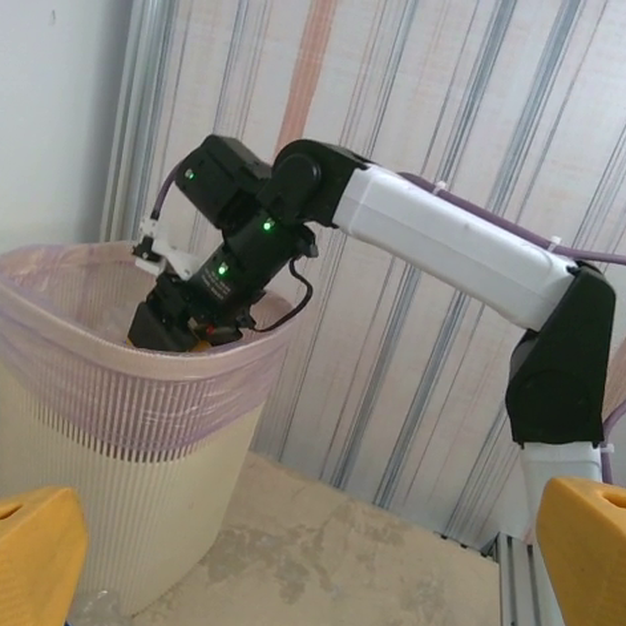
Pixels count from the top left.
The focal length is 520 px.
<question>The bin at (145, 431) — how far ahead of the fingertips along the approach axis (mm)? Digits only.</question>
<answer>251</answer>
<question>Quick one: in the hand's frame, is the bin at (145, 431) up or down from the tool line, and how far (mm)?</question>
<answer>185 down</answer>
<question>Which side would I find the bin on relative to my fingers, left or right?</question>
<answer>left</answer>
